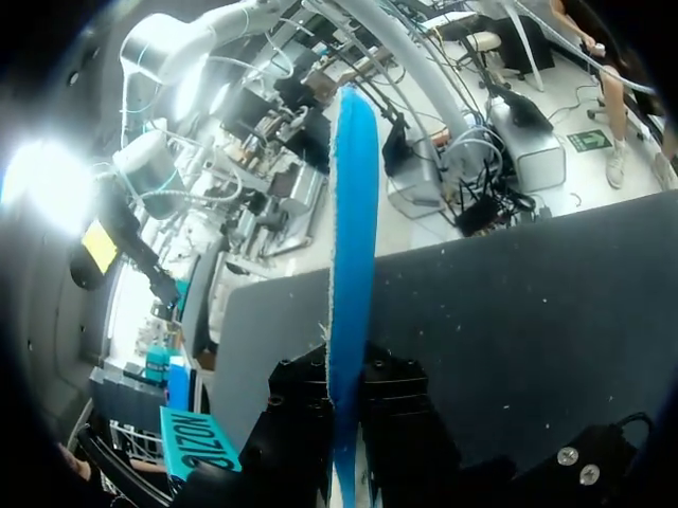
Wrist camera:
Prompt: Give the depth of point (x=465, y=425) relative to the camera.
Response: Around 11.0 cm.

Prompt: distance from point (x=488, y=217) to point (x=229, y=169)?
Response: Around 190.8 cm.

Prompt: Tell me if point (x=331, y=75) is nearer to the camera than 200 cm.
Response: No.

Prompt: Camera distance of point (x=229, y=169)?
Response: Around 164.6 cm.

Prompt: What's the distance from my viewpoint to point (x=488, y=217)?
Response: Around 73.9 cm.

